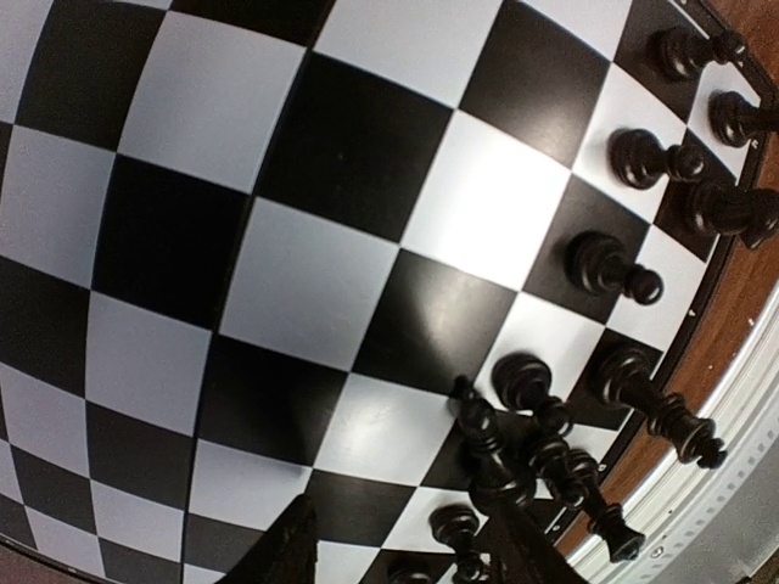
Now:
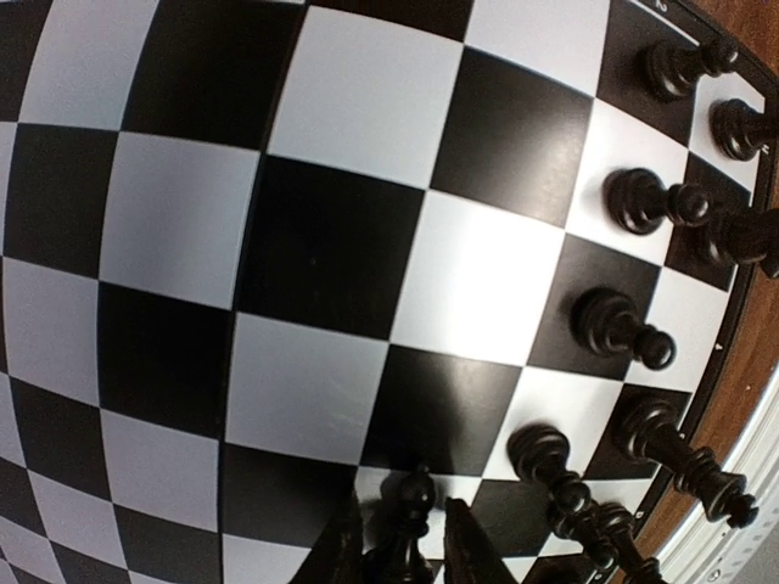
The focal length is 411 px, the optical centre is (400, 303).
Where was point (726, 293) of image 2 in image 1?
[704, 263]
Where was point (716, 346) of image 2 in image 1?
[689, 312]
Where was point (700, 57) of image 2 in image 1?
[710, 45]
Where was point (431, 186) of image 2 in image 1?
[459, 107]
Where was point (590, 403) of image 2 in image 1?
[573, 341]
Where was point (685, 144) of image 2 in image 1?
[685, 120]
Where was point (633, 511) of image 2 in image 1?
[598, 461]
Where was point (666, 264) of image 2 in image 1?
[655, 223]
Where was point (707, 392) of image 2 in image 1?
[675, 358]
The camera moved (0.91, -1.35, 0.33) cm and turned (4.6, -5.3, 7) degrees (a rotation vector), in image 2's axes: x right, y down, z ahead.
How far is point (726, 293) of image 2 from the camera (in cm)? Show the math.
Match in image 1: (704, 263)
Lens distortion: too large to triangulate
Estimated depth ≈ 9.4 cm
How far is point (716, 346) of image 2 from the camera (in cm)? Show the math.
Match in image 1: (689, 312)
Lens distortion: too large to triangulate
Estimated depth ≈ 9.8 cm
